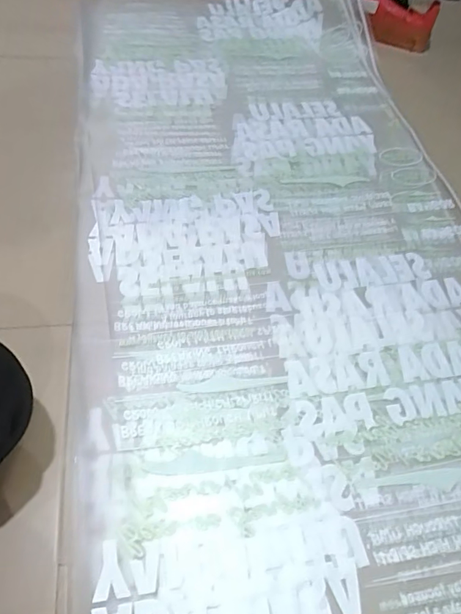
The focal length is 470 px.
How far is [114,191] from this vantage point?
0.71 m

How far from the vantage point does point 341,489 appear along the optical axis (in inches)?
20.50

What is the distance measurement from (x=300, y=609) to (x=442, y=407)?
28.3cm

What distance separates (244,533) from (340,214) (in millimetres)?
485

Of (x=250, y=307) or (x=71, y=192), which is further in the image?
(x=71, y=192)

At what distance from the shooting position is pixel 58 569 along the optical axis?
17.58 inches

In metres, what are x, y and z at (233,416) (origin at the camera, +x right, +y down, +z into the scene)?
(0.004, 0.127, 0.552)

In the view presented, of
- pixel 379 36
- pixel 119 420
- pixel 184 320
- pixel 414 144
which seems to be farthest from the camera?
pixel 379 36

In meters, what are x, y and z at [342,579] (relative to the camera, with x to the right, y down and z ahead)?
(0.110, 0.267, 0.475)

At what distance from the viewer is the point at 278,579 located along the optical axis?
0.47 metres

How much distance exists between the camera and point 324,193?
0.77 meters

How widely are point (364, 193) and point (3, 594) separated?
0.71 m

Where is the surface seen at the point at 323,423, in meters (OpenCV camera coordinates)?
(0.109, 0.135, 0.558)

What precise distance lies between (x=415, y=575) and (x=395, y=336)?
0.28 meters

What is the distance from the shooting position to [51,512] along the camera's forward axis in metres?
0.48

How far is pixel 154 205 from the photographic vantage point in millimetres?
707

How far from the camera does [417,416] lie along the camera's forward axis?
0.57 metres

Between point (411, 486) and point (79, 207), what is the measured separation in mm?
570

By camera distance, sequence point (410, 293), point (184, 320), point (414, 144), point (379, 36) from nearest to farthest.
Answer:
point (184, 320) → point (410, 293) → point (414, 144) → point (379, 36)

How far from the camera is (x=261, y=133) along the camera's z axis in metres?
0.84

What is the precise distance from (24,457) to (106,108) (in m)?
0.61

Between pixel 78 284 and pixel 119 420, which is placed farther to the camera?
pixel 78 284

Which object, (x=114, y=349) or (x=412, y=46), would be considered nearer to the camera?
(x=114, y=349)
